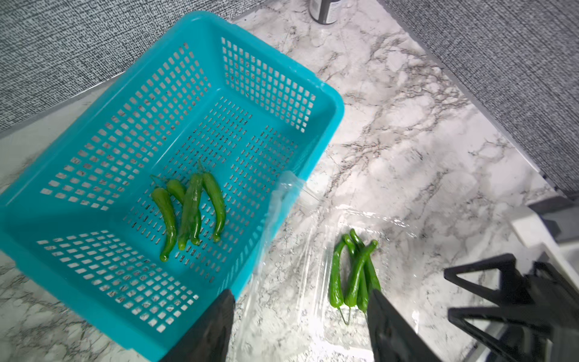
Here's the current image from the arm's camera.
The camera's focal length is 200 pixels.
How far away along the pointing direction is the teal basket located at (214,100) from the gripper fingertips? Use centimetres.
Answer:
33 cm
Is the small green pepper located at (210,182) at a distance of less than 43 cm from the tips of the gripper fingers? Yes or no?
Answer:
yes
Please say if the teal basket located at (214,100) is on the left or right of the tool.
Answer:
left
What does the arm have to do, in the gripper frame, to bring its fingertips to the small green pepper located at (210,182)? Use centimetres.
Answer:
left by 13 cm, down by 5 cm, forward by 21 cm
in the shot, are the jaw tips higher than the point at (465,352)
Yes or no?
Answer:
yes
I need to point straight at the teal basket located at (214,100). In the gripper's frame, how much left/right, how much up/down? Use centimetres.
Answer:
left by 15 cm, up by 5 cm
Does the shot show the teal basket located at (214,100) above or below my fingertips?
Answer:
above
